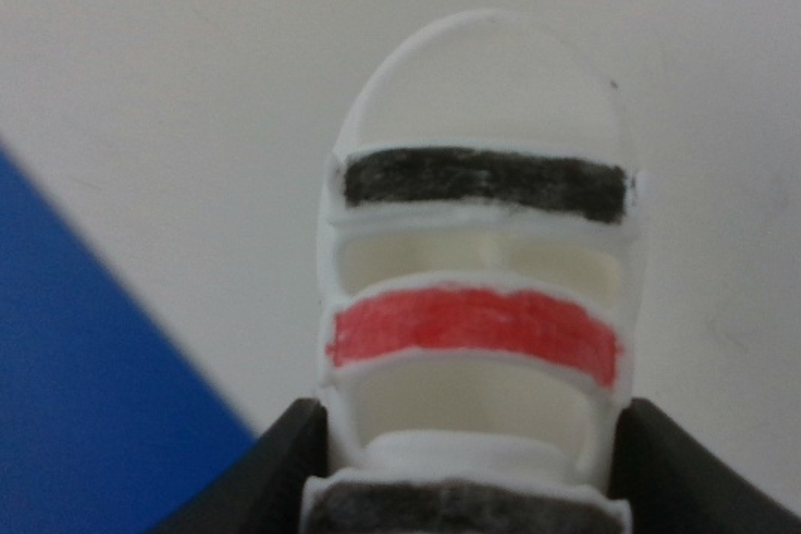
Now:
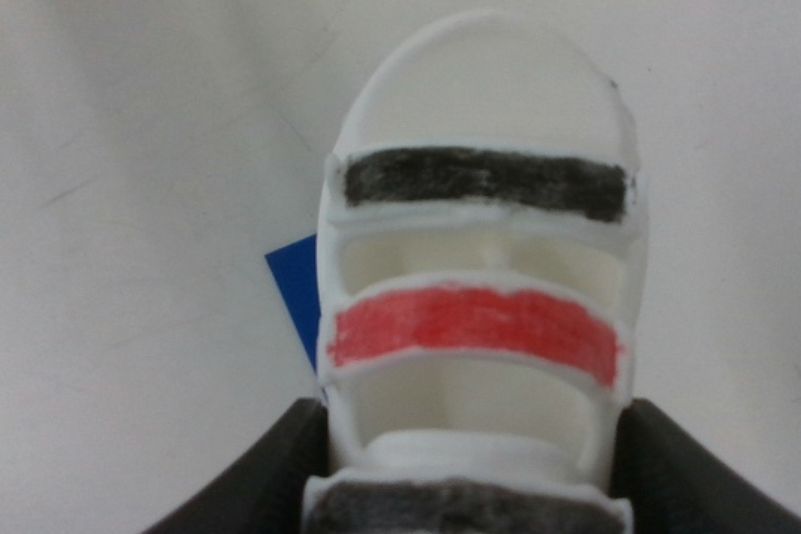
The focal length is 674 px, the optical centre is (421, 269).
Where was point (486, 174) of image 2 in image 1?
moved
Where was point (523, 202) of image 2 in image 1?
moved
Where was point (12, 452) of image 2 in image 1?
out of view
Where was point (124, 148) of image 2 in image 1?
out of view
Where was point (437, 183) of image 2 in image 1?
moved
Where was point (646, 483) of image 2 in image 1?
on the gripper
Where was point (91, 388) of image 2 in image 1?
out of view
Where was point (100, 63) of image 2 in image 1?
out of view
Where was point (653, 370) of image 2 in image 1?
[154, 214]
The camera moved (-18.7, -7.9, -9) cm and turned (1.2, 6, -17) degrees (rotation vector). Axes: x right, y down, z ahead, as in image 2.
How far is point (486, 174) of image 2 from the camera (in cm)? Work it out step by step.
Same point in image 1: it moved, so can't triangulate
Depth by eye ≈ 8.8 cm
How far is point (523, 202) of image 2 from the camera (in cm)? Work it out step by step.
Same point in image 1: it moved, so can't triangulate
Depth by eye ≈ 8.8 cm
